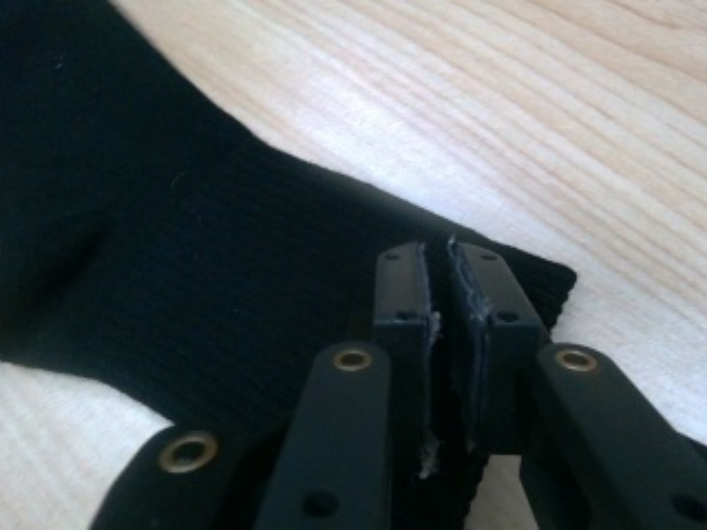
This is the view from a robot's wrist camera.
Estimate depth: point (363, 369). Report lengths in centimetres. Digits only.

6.8

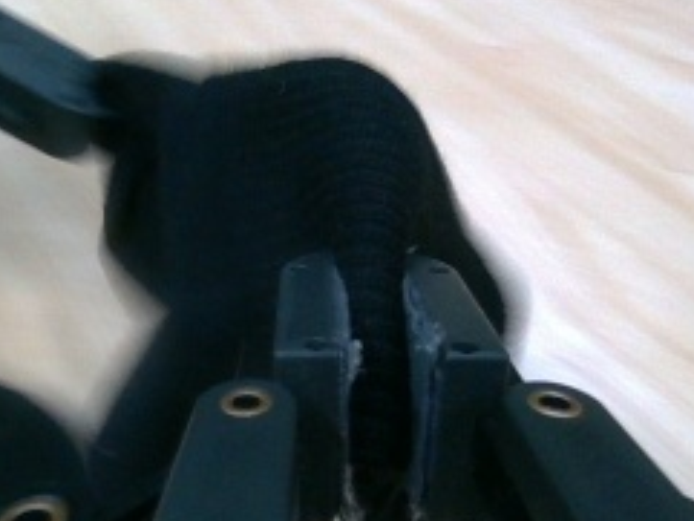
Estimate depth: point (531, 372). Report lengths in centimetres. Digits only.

21.7

